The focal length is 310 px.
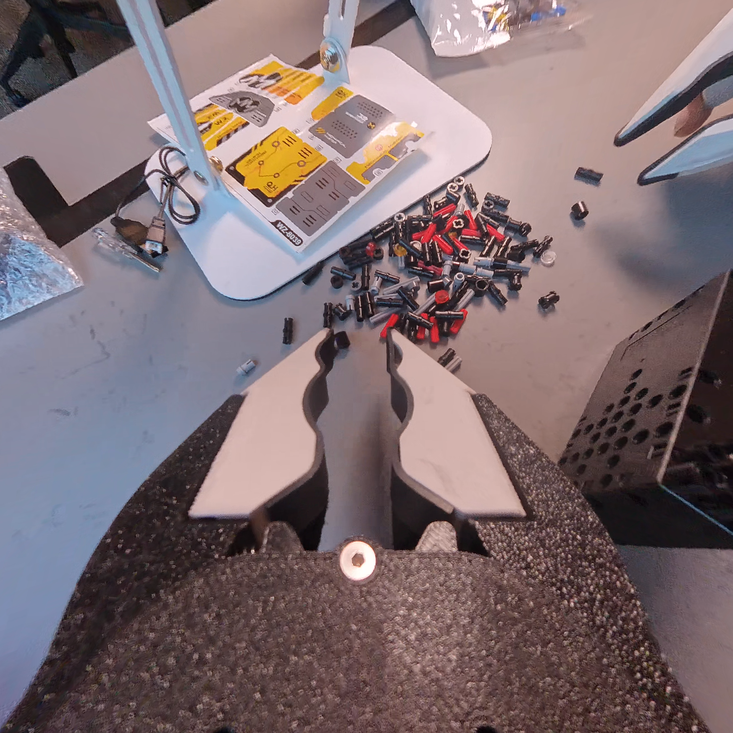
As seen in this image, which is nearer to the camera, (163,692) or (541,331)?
(163,692)

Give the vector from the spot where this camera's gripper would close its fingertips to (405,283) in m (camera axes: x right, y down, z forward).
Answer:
(0.024, -0.036, 0.034)

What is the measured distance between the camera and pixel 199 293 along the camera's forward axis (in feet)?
0.657

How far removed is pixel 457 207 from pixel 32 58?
2.652 metres

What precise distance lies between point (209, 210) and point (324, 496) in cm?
22.3

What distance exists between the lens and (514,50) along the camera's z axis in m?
0.255

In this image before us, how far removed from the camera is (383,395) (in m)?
0.170

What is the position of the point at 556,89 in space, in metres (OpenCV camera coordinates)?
(0.146, -0.213, 0.237)

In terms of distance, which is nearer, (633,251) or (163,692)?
(163,692)

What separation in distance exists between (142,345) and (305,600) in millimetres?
199

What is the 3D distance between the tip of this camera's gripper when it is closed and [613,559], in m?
0.117

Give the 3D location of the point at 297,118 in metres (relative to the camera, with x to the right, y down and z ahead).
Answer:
(-0.051, -0.184, 0.228)

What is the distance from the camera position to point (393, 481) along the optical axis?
79 millimetres

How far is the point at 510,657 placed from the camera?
0.042 meters

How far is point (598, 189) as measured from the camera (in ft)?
0.670

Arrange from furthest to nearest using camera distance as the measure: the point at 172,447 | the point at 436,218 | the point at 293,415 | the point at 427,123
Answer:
the point at 427,123 → the point at 436,218 → the point at 172,447 → the point at 293,415

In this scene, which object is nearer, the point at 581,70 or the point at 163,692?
the point at 163,692

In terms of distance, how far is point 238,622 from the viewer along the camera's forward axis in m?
0.045

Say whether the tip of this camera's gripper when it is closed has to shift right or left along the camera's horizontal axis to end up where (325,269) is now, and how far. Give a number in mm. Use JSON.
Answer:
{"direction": "left", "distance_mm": 27}

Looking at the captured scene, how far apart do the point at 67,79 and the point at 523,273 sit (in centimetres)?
238.9

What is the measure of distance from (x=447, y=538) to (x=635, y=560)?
14.0 centimetres

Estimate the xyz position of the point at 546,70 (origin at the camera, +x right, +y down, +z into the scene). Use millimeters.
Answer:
(143, -235, 245)

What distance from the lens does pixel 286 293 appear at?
19.6 cm

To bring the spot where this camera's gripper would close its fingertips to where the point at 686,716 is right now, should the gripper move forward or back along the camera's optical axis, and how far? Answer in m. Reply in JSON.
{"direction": "back", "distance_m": 0.112}

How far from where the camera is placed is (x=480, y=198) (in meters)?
0.209

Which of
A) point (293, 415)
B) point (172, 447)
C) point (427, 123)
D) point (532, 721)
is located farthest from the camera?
point (427, 123)

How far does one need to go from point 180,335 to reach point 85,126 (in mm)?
235
